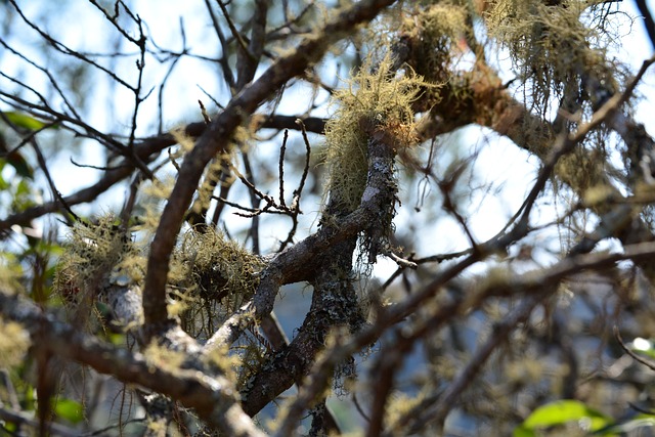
### How far does the moss clump at (359, 113) lie from the point of view of this shot?
A) 42 cm B) 80 cm
B) 80 cm

### Give me the depth of pixel (287, 367).
A) 37 cm B) 72 cm
B) 72 cm

### quick q: pixel (289, 367) under 50 cm from the cam?
A) Yes B) No
B) No

### How far does pixel (352, 112) lie from the point of view of this shot?
A) 227 cm B) 80 cm C) 135 cm D) 382 cm
B) 80 cm

### How much is the distance from pixel (287, 367) to the moss clump at (359, 113)?
A) 21 cm B) 10 cm
A) 21 cm

